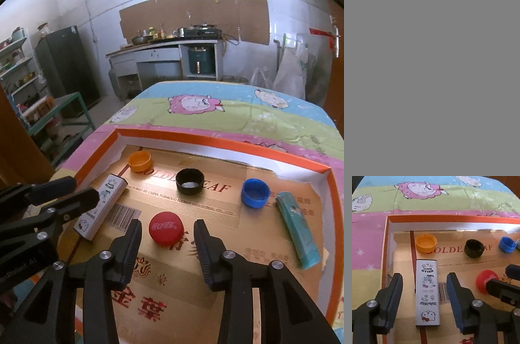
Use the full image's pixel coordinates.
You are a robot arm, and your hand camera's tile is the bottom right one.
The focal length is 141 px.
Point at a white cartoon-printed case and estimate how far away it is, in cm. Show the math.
Location: (428, 292)
Endpoints: (415, 292), (438, 292)
Span in pixels = 438 - 415 = 23 px
True span ≈ 2.4 cm
Distance = focal length · true span / span in pixels = 141 · 2.4 / 23 = 14.7 cm
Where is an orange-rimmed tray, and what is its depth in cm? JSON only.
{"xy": [456, 218], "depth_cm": 22.0}
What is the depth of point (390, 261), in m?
0.176
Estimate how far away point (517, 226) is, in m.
0.248
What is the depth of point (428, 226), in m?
0.223
